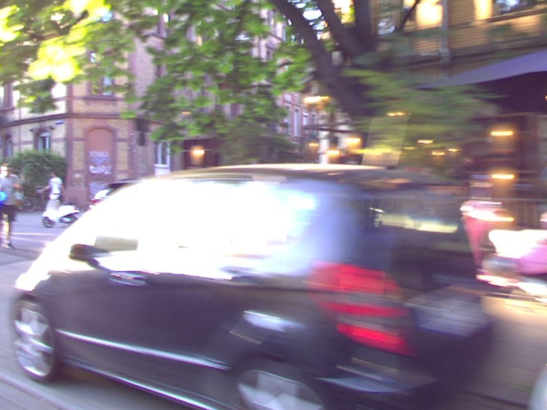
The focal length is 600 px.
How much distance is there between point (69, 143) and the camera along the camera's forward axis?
29.2m

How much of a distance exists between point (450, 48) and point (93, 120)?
1930cm

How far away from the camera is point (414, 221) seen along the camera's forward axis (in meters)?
2.96

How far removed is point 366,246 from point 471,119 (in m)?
4.25

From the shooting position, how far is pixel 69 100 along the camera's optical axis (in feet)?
95.7

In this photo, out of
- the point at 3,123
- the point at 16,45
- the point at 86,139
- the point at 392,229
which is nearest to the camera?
the point at 392,229

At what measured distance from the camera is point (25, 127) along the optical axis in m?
32.3

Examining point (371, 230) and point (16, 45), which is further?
point (16, 45)

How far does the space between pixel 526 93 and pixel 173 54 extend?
801cm

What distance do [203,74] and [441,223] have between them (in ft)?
44.9

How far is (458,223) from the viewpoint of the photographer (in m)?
3.57

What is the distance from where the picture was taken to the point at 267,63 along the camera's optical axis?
47.8ft

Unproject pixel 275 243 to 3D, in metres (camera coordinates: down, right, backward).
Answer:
(0.30, 0.02, -5.01)

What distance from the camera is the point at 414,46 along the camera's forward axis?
1040 cm

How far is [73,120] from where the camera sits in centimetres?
2923

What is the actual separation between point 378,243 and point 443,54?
12.4m

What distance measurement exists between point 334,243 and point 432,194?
146 centimetres

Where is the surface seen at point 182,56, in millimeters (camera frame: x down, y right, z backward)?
(-3504, -2203, -14643)

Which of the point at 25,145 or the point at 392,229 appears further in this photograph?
the point at 25,145

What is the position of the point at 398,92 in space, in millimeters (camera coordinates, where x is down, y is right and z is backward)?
(-1538, 1789, -8422)

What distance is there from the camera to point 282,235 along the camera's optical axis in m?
5.00

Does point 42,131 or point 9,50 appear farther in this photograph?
point 42,131

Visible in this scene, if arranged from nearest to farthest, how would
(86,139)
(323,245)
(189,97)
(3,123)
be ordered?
(323,245) → (189,97) → (86,139) → (3,123)
